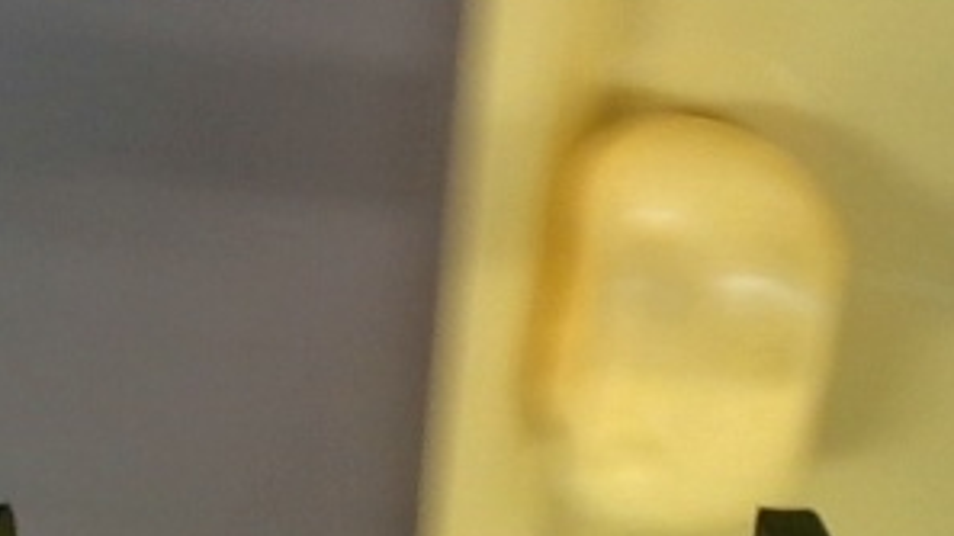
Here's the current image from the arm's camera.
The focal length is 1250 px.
**Question:** Hooking the pale-yellow potato and towing it rightward across the picture would take it which way, toward the centre or away from the centre?
**Answer:** Away from the centre.

**Question:** If arms enter from the left and right edges of the photo and the nearer arm always does the grasp, should the right arm take the pale-yellow potato?
**Answer:** Yes.

